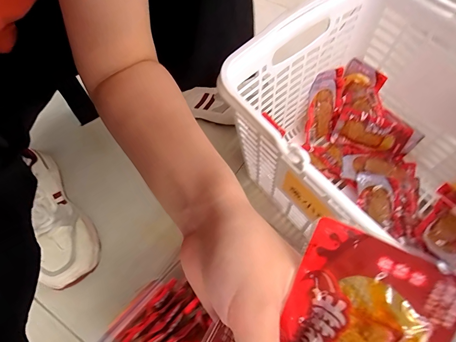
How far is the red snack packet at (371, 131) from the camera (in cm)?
52.2
